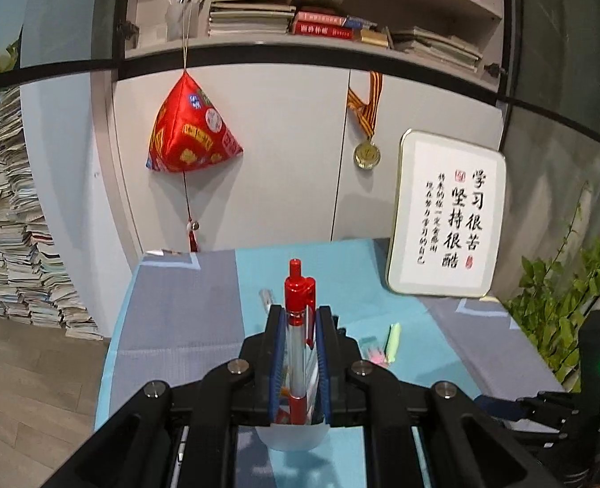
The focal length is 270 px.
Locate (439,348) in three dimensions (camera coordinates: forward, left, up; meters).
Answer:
(0.301, -0.179, -0.135)

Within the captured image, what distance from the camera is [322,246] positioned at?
47.8 cm

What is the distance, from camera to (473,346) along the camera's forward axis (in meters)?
0.30

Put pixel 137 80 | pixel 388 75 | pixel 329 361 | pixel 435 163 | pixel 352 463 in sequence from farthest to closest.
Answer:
1. pixel 388 75
2. pixel 137 80
3. pixel 435 163
4. pixel 352 463
5. pixel 329 361

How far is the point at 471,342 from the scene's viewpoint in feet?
1.00

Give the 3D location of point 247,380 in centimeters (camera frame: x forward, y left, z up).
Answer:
(7.3, 1.6, -4.0)

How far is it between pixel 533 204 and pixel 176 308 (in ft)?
3.13

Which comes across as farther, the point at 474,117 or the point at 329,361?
the point at 474,117

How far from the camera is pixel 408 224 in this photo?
36.6cm

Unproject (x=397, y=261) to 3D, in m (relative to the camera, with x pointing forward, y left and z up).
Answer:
(0.375, -0.141, -0.025)

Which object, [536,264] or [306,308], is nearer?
[306,308]

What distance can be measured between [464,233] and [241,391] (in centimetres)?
39.9

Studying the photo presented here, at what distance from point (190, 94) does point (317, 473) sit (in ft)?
1.89

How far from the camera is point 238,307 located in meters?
0.35

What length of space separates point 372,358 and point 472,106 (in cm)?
71.1

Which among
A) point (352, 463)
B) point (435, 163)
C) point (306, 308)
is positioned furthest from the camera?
point (435, 163)

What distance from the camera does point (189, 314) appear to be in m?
0.33

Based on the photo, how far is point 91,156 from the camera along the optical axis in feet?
1.40

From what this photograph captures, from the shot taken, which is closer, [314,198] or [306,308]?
[306,308]

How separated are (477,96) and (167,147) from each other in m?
0.80

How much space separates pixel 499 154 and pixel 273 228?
0.54m

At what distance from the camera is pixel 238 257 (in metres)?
0.44

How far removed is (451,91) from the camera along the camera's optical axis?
0.57 m
